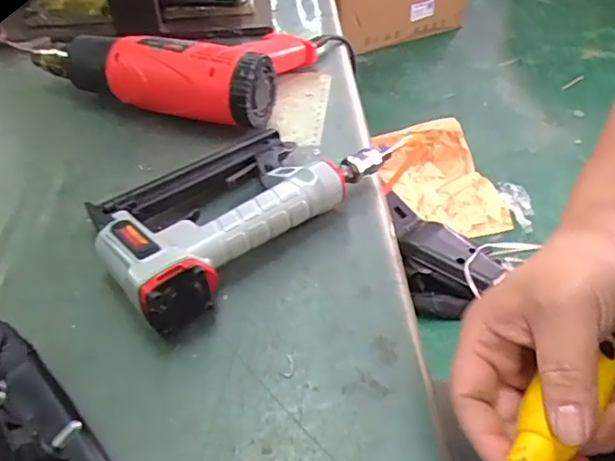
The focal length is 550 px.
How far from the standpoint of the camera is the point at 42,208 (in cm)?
45.0

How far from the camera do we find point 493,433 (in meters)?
0.286

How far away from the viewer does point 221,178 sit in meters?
0.457

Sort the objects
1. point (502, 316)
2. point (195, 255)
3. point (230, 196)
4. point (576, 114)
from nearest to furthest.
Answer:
point (502, 316) < point (195, 255) < point (230, 196) < point (576, 114)

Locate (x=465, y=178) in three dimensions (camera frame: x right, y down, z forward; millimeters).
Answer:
(461, -151, 1619)

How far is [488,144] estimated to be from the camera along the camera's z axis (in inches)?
71.56

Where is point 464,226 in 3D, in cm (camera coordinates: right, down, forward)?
(42.9, -1.2, 151.5)

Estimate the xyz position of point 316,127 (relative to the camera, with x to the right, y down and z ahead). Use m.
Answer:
(0.009, -0.104, 0.554)

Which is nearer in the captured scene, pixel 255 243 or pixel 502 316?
pixel 502 316

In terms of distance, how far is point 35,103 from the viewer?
1.942ft

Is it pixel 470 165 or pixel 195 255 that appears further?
pixel 470 165

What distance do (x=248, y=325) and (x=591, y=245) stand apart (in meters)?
0.215

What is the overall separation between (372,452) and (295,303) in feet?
0.384

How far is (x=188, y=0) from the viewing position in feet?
2.240

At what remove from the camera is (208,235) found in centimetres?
38.4

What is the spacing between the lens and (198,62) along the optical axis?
1.643 ft

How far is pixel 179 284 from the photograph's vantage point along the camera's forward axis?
0.349 meters

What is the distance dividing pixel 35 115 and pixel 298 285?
0.364 m

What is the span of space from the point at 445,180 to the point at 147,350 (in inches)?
54.14

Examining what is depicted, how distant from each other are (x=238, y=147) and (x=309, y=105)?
0.423 ft

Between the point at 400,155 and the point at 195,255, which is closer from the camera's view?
the point at 195,255

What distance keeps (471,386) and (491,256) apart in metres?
1.138

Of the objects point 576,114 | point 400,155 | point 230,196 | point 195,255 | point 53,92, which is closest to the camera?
point 195,255
